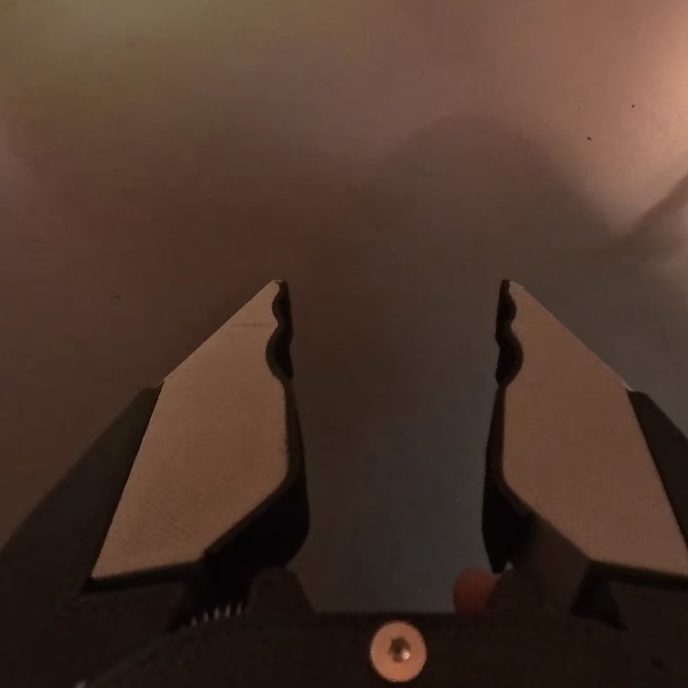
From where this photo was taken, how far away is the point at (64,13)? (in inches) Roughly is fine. ~9 in
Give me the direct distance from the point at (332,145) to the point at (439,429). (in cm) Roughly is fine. ~13 cm
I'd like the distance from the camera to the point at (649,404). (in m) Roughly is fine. ~0.08 m
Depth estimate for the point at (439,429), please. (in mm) ~158 mm
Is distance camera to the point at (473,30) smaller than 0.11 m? nope
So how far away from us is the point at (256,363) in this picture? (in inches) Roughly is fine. ~4 in
